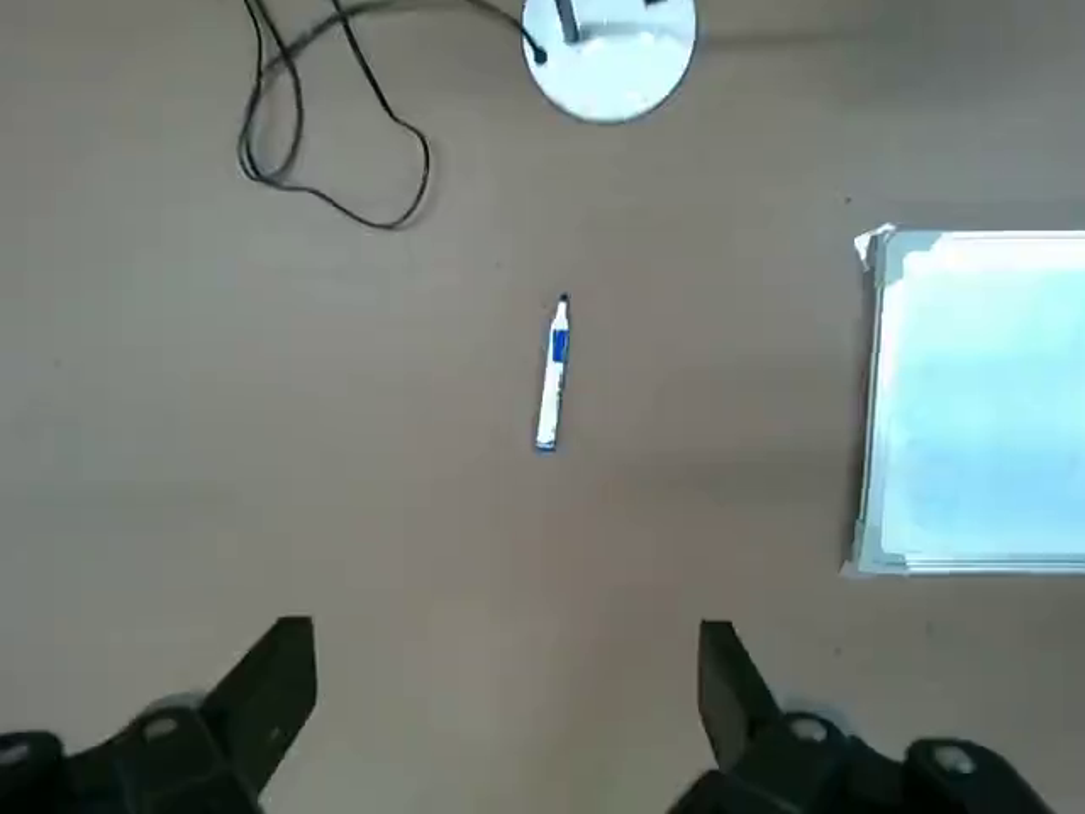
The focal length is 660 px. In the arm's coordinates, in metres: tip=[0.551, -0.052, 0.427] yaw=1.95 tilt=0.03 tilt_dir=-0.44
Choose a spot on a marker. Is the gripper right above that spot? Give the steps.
Marker: pixel (551, 375)
Going straight down, the gripper lands at: (554, 402)
Error right in the picture ≈ -0.002 m
Error up in the picture ≈ 0.025 m
Picture right, in the arm's axes = (cos(yaw), sin(yaw)) = (cos(1.95), sin(1.95)) = (-0.370, 0.929)
Picture up, in the arm's axes = (-sin(yaw), cos(yaw)) = (-0.929, -0.370)
Move = error right × picture right + error up × picture up = -0.002 × (-0.370, 0.929) + 0.025 × (-0.929, -0.370) = (-0.022, -0.011) m
New position = tip + move = (0.551, -0.052) + (-0.022, -0.011) = (0.529, -0.063) m
Length of the move = √((-0.022)² + (-0.011)²) = 0.025 m
Lined up (within 0.02 m)? 0.025 ≥ 0.02, so no
